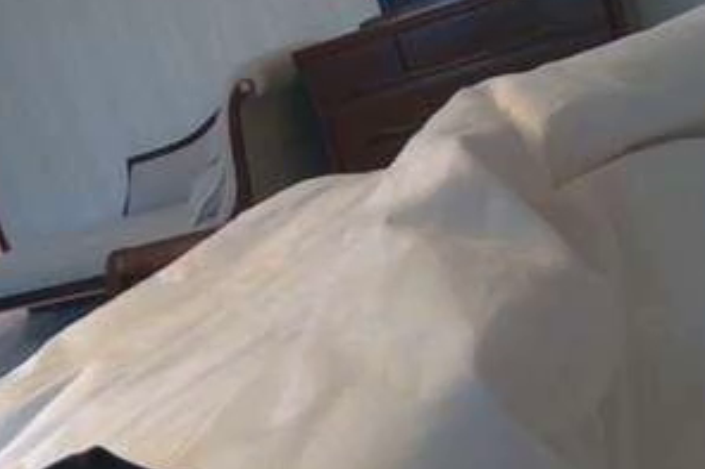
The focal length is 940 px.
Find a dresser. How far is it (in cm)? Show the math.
Pixel: (377, 79)
Endpoints: (317, 117), (619, 1)
Span in the image = sqrt((619 - 317)^2 + (117 - 1)^2) = 324 px
True span: about 111.8 cm
Distance = focal length * true span / span in the image = 940 * 111.8 / 324 = 324.4 cm
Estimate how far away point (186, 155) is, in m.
4.119
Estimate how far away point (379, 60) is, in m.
3.272
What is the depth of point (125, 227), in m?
3.946
